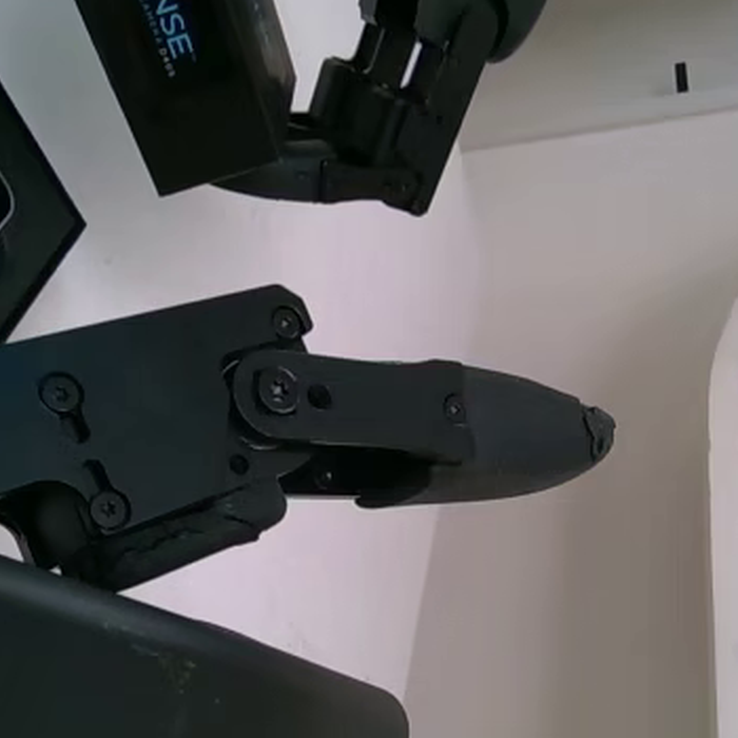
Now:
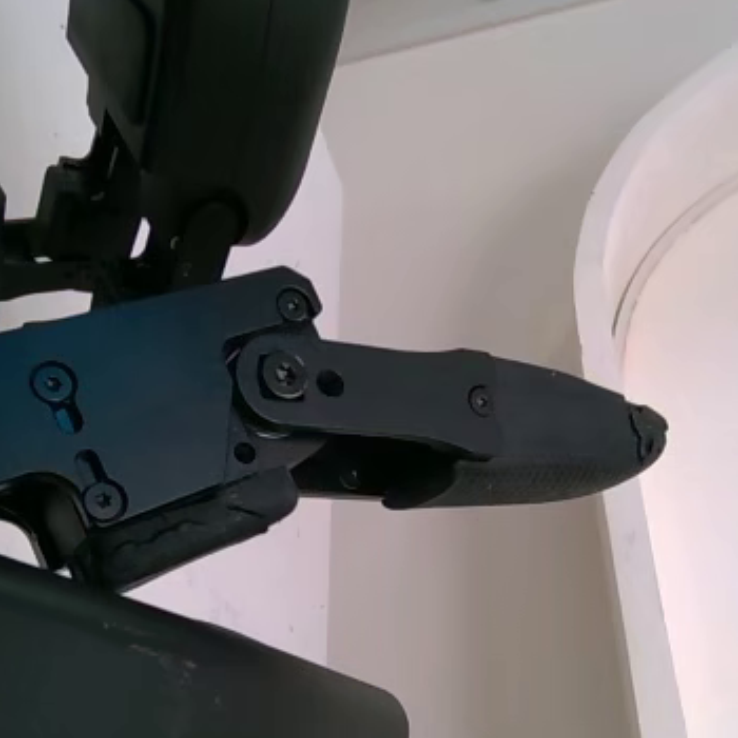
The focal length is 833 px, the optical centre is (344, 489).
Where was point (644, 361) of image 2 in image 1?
out of view
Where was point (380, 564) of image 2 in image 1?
[472, 637]
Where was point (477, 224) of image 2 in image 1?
[619, 311]
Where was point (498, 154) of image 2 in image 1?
[650, 245]
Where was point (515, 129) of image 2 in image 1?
[671, 221]
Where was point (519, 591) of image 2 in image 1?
[614, 689]
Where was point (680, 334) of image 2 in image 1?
out of view
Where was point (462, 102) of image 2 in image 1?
[620, 190]
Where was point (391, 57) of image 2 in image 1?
[553, 143]
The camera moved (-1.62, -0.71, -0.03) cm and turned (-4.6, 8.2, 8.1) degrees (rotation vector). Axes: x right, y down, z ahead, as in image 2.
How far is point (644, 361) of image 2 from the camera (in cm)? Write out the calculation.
In image 1: out of view, so can't triangulate
Estimated depth ≈ 100.0 cm
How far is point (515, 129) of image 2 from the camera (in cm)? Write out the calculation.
In image 1: (671, 221)
Lens distortion: small
With the camera's turn undone = (671, 221) rotated by (4.6, -8.2, -8.1) degrees = (504, 123)
Disparity in x = 504 − 515 = -11 px
Pixels from centre = 504 − 344 = 160 px
Depth = (focal length × move right − pixels from centre × move ahead) / disparity = (833 × (-1.62) − 160 × (-0.03)) / (-11) = (-1349.46 − (-4.8)) / (-11) = -1344.66 / (-11) = 122.2 cm
